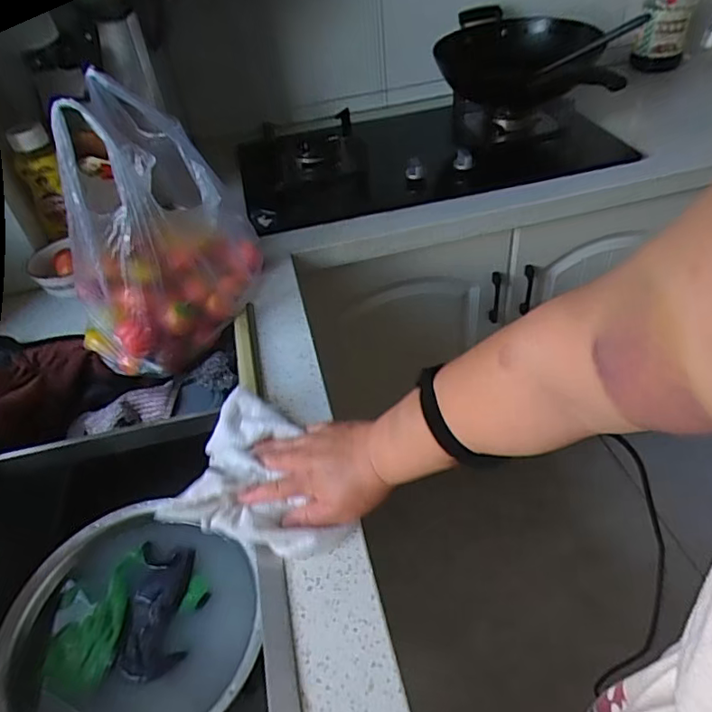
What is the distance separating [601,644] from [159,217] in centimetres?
120.5

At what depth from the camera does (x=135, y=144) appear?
71.9 centimetres

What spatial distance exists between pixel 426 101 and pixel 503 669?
4.525ft

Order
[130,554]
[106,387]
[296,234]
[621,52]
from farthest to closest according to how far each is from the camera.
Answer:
[621,52]
[296,234]
[106,387]
[130,554]

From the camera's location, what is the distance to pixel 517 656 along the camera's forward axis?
1.157 m

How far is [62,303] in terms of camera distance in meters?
0.847

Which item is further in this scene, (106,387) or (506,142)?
(506,142)

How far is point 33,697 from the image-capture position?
0.551m

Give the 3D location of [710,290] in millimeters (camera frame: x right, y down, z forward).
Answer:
(132, -24, 205)

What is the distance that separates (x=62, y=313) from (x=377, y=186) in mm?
617

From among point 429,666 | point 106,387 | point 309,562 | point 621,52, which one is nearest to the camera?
point 309,562

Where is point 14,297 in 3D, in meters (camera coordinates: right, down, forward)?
(-0.543, -0.093, 0.875)

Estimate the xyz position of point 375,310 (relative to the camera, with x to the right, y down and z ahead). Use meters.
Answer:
(0.038, -0.090, 1.089)

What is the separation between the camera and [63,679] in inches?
22.40

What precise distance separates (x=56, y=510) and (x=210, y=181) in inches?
19.66

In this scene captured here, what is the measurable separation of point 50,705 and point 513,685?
91.2 cm

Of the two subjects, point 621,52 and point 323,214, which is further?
point 621,52

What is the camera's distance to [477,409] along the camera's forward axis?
38.2cm

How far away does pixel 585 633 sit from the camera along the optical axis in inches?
46.78

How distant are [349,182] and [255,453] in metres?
0.714

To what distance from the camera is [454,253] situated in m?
1.021

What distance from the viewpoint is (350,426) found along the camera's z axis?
0.558m

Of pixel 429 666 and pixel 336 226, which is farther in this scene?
pixel 429 666
